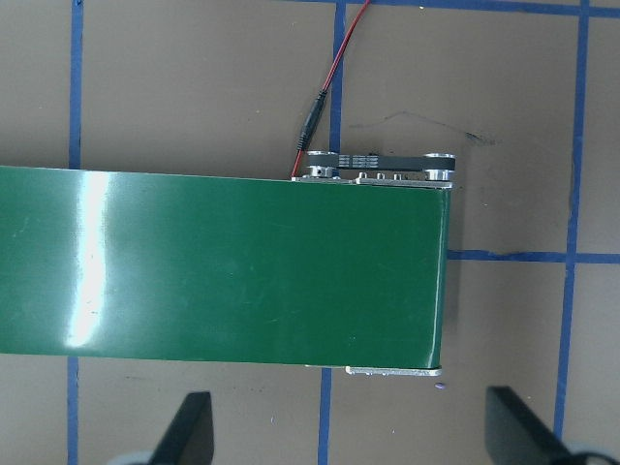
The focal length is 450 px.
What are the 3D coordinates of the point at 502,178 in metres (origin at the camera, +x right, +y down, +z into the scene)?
(0.184, -0.052, 0.438)

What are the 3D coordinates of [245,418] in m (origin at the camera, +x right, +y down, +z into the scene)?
(-0.067, 0.184, 0.442)

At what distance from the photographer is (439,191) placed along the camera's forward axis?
367mm

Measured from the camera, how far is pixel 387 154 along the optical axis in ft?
1.41

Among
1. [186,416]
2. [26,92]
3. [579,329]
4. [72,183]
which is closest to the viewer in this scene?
[186,416]

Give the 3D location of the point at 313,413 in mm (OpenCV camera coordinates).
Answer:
(-1, 180, 444)

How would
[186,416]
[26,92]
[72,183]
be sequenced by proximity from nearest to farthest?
[186,416], [72,183], [26,92]

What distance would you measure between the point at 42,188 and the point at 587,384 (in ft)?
1.77

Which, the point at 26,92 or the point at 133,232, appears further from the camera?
the point at 26,92

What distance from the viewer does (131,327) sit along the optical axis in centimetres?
36.8

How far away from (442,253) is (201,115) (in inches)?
9.92

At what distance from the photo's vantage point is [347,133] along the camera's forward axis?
1.405ft

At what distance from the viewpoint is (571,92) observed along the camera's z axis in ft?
1.43

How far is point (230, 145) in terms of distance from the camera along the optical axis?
0.42m

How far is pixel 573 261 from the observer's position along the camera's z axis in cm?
44.6

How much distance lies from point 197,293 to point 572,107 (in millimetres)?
394

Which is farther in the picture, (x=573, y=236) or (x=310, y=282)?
(x=573, y=236)

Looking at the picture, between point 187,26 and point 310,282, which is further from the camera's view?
point 187,26

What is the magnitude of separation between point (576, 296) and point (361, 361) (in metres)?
0.24

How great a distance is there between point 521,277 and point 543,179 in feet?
0.32

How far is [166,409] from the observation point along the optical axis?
438 millimetres

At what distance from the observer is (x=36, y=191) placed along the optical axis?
358 mm

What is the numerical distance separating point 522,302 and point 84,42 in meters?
0.49
